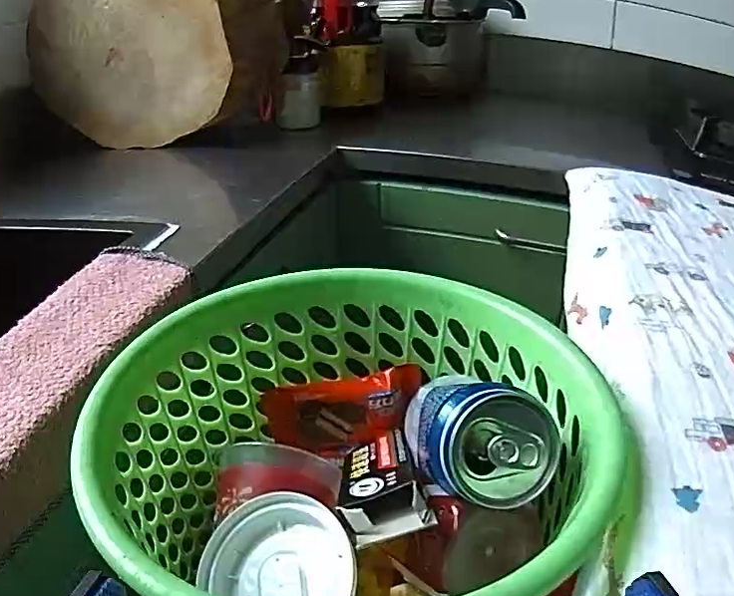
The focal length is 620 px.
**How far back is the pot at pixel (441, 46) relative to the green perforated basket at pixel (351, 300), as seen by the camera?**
574 millimeters

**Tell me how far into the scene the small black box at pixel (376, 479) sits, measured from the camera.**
326 millimeters

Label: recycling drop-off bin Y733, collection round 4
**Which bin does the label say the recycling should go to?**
Bin Y733

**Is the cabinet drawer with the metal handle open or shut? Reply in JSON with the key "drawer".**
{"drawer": "shut"}

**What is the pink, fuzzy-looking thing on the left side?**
It looks like a pink towel draped along the counter edge by the sink.

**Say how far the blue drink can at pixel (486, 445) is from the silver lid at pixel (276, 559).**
129 millimeters

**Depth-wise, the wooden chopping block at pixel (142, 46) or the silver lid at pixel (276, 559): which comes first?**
The silver lid

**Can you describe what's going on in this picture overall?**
This is a kitchen corner with a dark countertop, green cabinets and a plastic basket in the foreground holding discarded packaging and containers. A pink towel lies on the left and a white patterned cloth covers the surface on the right. Further back, a large round wooden board leans near some jars and pots.

